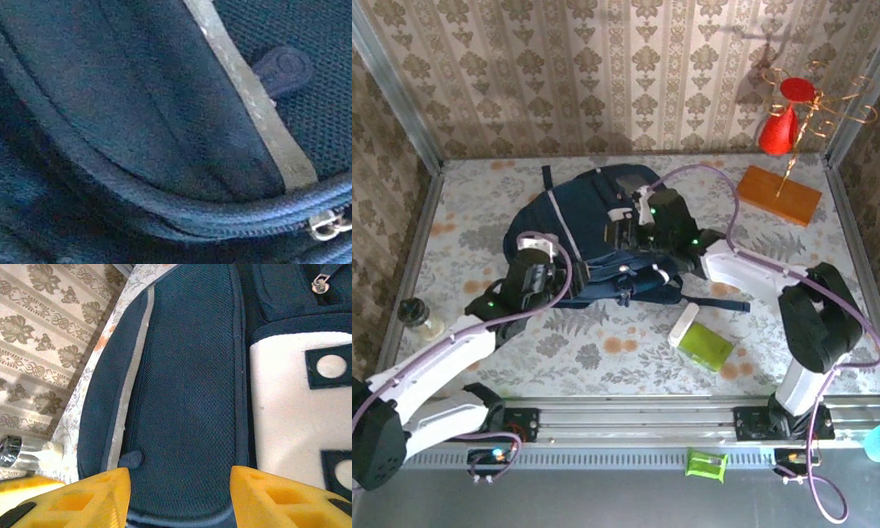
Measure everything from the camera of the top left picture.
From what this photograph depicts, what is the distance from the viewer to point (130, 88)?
5.22 inches

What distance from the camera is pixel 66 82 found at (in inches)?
5.00

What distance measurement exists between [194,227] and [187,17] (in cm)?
5.4

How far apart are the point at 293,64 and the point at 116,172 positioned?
5.8 centimetres

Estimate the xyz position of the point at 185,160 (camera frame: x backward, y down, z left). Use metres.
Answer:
(-0.129, 0.007, -0.003)

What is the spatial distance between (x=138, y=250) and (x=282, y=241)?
39 millimetres

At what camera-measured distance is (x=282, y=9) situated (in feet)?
0.489

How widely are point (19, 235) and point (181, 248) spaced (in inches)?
1.63

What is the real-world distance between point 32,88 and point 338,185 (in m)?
0.079

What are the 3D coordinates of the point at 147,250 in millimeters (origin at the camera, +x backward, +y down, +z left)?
(-138, 32, 7)

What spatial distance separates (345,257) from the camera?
0.149 metres

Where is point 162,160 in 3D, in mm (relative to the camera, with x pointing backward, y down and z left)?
(-127, 7, 3)

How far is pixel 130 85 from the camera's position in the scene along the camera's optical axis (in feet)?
0.437

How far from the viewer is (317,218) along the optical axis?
130mm

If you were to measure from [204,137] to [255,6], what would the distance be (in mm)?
45

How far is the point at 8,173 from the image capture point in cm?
13.8

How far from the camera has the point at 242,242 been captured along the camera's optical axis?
0.457 ft

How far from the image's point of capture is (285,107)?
134 mm
